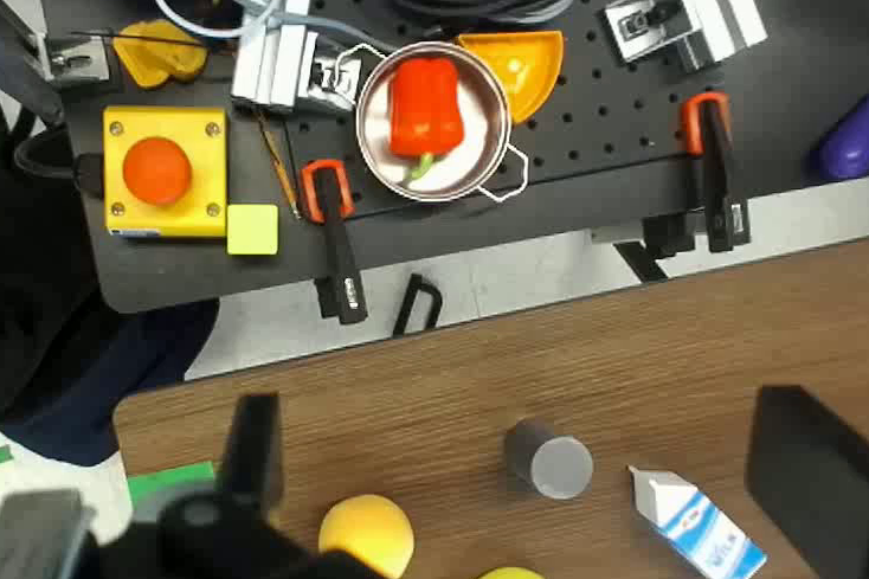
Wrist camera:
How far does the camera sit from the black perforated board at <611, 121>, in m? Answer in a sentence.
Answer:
From where the picture was taken, the black perforated board at <611, 121> is about 0.610 metres away.
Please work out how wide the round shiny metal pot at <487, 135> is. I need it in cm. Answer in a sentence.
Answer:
The round shiny metal pot at <487, 135> is approximately 10.1 centimetres in width.
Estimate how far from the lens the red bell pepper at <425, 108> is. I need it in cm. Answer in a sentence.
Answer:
The distance from the camera to the red bell pepper at <425, 108> is 55.4 centimetres.
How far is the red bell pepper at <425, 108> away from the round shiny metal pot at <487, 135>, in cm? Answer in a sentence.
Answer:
The red bell pepper at <425, 108> and the round shiny metal pot at <487, 135> sit about 5.2 centimetres from each other.
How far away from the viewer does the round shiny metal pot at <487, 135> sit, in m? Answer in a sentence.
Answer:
Measured from the camera, the round shiny metal pot at <487, 135> is 0.581 metres away.
